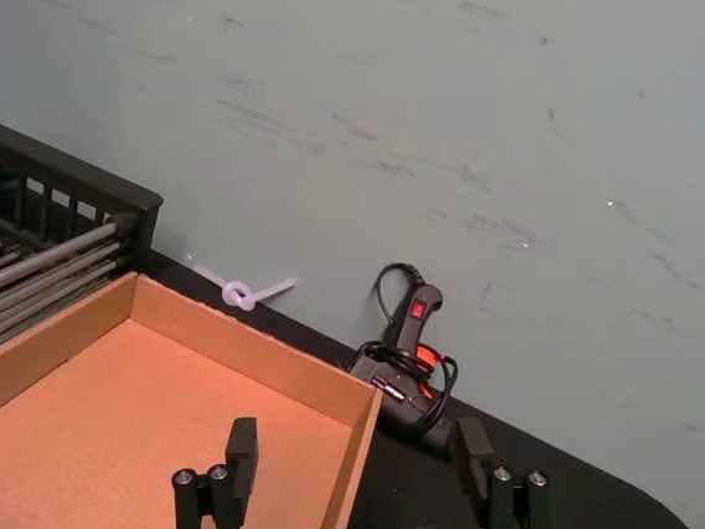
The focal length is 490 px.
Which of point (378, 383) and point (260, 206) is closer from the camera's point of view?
point (378, 383)

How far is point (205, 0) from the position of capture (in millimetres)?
385

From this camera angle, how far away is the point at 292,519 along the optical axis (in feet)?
0.890

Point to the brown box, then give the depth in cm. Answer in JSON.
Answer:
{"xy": [64, 441], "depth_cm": 26.2}

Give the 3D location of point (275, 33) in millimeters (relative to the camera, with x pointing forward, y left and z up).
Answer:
(377, 59, 176)

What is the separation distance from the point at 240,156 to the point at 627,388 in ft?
1.207

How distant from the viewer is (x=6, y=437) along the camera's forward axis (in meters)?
0.251

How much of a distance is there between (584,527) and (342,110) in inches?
14.13

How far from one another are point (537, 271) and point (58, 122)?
0.450 metres

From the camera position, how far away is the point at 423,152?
1.228 feet

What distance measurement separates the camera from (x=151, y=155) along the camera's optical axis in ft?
1.449

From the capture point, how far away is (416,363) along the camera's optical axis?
1.190ft

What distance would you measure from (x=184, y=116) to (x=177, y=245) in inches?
4.70

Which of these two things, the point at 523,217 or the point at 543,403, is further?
the point at 543,403

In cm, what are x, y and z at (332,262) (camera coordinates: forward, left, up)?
(42.5, 1.7, 0.1)

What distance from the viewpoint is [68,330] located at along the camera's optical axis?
0.298 meters

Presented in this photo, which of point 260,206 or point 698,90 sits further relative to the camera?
point 260,206

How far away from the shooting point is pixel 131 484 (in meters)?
0.254
